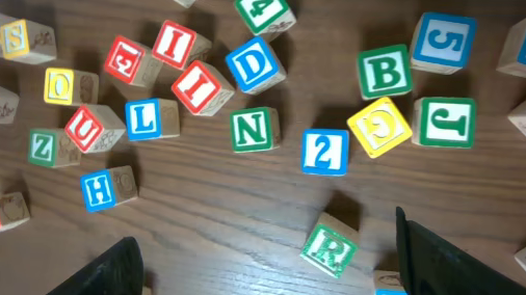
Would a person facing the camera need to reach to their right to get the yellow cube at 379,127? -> No
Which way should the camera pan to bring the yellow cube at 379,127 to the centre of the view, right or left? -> Right
